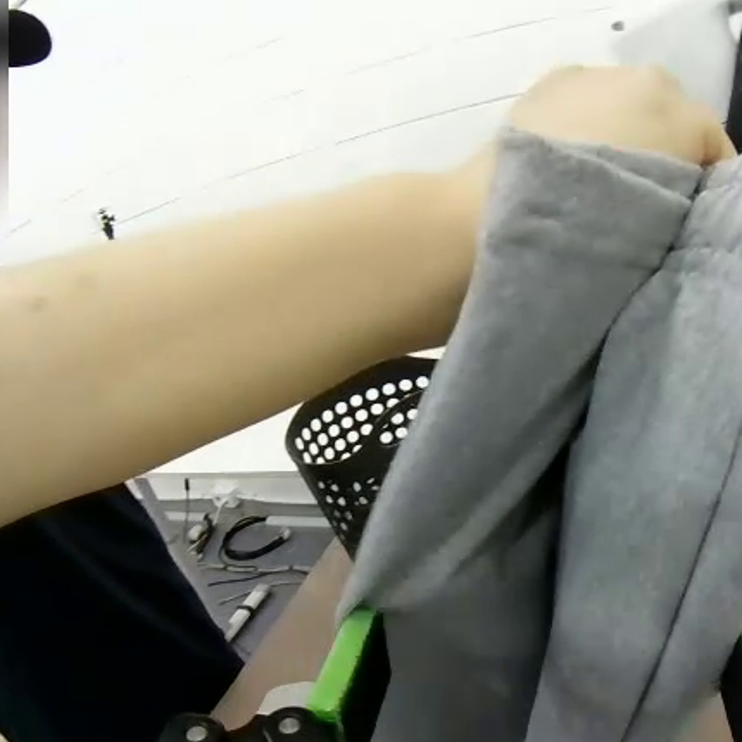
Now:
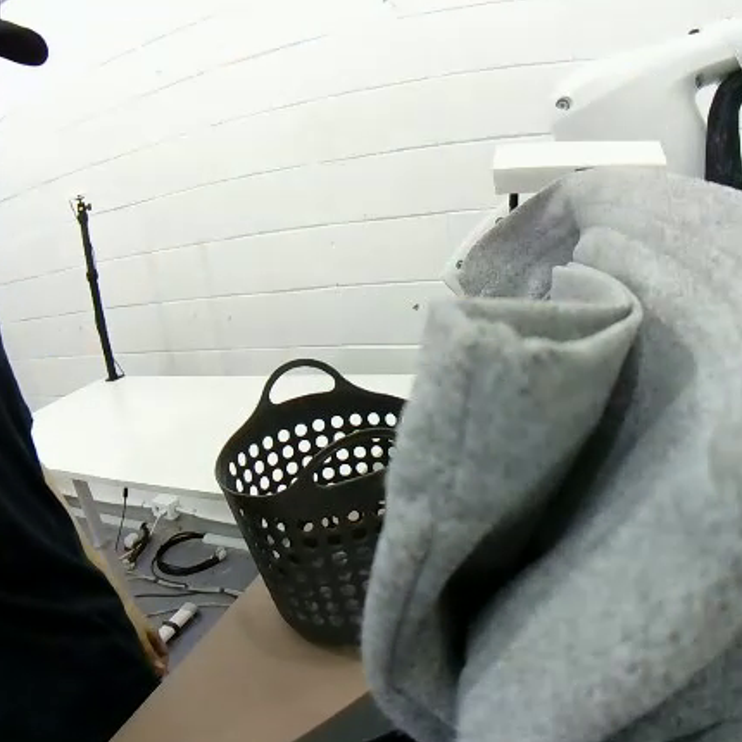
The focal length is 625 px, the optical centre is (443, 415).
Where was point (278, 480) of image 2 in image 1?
[342, 449]
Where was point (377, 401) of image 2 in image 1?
[422, 365]
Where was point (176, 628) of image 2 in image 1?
[251, 611]
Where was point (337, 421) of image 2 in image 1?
[389, 389]
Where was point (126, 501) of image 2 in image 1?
[188, 494]
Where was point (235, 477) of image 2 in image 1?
[302, 450]
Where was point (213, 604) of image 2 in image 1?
[284, 583]
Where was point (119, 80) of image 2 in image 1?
[125, 92]
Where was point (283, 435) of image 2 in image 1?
[341, 407]
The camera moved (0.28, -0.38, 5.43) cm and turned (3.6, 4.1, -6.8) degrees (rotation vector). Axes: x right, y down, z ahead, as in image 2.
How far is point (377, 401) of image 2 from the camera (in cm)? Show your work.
In image 1: (422, 365)
Lens distortion: small
Without the rotation = (422, 365) rotated by (-3.6, -4.1, 6.8) degrees = (381, 399)
Parallax in x = 381 - 377 = 4 px, too small to triangulate
Depth by eye: about 75.7 cm
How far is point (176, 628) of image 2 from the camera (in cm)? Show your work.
In image 1: (251, 611)
Lens distortion: too large to triangulate
Depth by eye: about 187.7 cm
